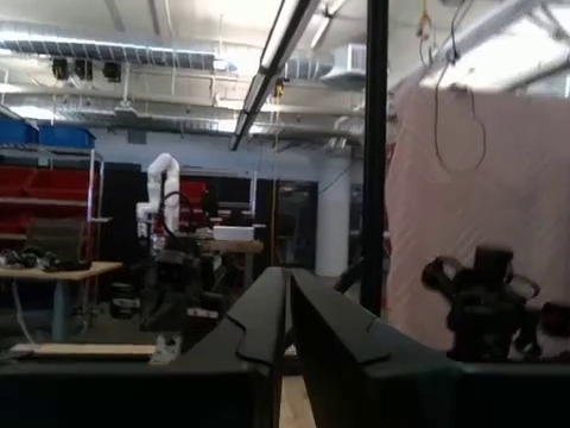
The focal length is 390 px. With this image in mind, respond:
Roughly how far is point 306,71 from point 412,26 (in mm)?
1021

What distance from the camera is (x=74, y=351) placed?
796mm

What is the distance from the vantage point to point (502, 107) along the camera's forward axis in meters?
1.32

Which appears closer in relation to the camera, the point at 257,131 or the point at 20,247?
the point at 20,247

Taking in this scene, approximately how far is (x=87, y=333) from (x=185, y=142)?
8.739 ft

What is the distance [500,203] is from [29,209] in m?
3.59

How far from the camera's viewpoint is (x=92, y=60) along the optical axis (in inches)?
143.54

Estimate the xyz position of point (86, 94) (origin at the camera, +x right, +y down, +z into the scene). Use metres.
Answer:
(-2.220, -1.333, 4.096)

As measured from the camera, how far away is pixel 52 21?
3259mm

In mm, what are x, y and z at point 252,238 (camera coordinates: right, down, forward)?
(-255, 186, 2924)

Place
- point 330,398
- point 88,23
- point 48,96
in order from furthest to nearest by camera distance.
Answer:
1. point 48,96
2. point 88,23
3. point 330,398

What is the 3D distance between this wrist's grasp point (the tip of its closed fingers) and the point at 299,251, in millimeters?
5063

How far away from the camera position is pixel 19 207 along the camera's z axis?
3.24m

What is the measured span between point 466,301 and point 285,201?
437.0 cm

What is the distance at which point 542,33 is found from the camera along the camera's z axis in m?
3.37

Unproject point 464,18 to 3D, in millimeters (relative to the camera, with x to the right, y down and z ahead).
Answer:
(1465, -1602, 3290)

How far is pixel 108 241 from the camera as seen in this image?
11.358ft

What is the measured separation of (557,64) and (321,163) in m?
2.69

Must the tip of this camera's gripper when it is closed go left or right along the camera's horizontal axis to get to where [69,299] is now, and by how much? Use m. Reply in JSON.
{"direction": "left", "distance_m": 1.571}

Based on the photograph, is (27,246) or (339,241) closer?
(27,246)

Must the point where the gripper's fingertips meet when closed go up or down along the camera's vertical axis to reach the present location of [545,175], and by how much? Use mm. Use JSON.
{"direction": "up", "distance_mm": 143}

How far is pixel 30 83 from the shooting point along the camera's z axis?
3.86 meters

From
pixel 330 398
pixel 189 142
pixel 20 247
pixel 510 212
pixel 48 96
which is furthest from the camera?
pixel 189 142

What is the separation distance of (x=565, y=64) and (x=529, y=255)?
10.344 feet

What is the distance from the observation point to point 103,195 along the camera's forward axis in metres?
3.49

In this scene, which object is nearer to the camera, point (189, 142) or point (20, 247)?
point (20, 247)

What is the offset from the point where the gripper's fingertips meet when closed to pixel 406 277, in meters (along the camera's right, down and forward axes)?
(0.370, 0.175, 1.105)
